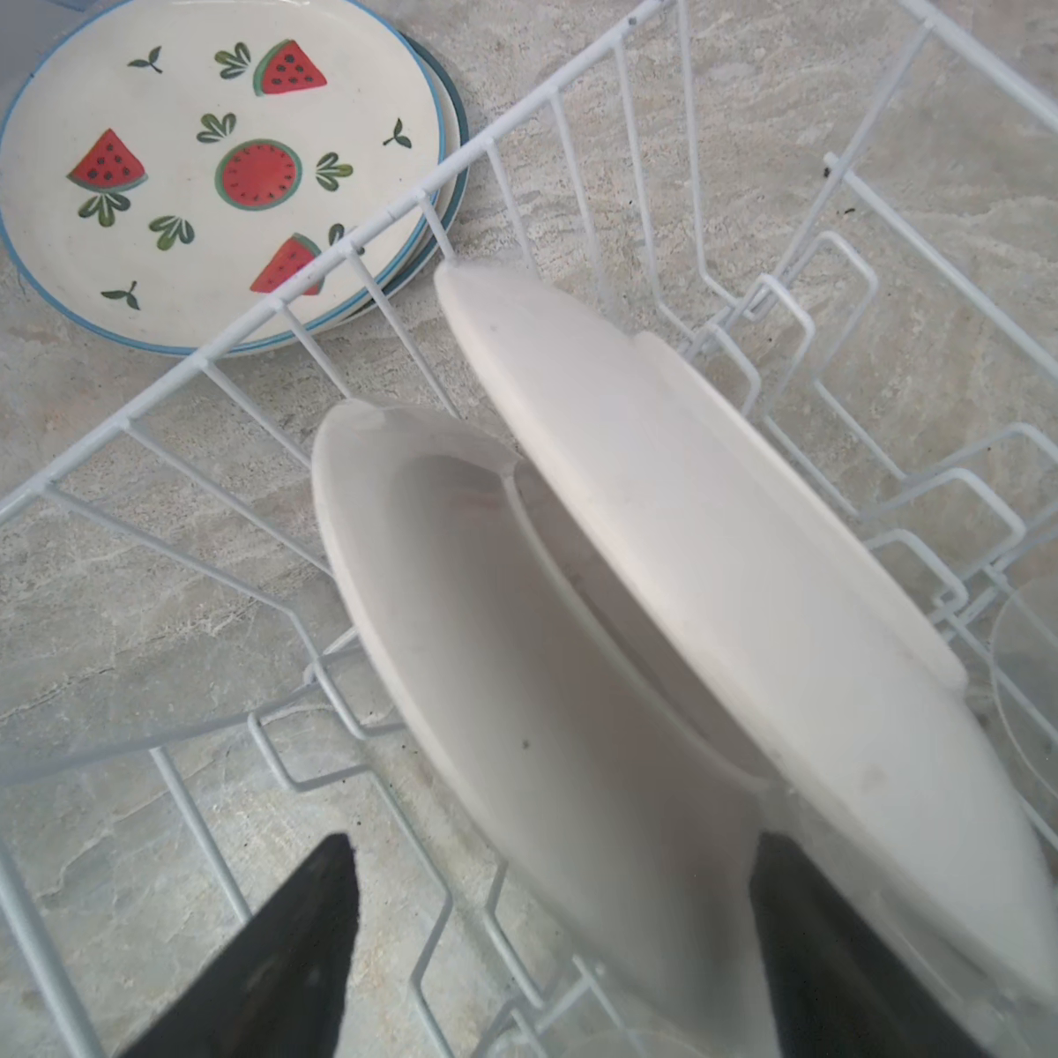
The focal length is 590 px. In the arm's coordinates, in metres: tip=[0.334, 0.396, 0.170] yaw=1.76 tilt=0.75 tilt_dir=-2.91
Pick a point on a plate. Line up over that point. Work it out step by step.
Plate: at (214, 130)
Spot straight below the gripper: (546, 868)
Error right in the picture ≈ -0.170 m
Error up in the picture ≈ 0.290 m
Picture right, in the arm's axes = (cos(yaw), sin(yaw)) = (cos(1.76), sin(1.76)) = (-0.188, 0.982)
Picture up, in the arm's axes = (-sin(yaw), cos(yaw)) = (-0.982, -0.188)
Move = error right × picture right + error up × picture up = -0.170 × (-0.188, 0.982) + 0.290 × (-0.982, -0.188) = (-0.253, -0.221) m
Goal = tip + move = (0.334, 0.396) + (-0.253, -0.221) = (0.081, 0.175) m
Distance to move = √((-0.253)² + (-0.221)²) = 0.336 m
Lined up before moving (within 0.02 m)? 0.336 ≥ 0.02, so no
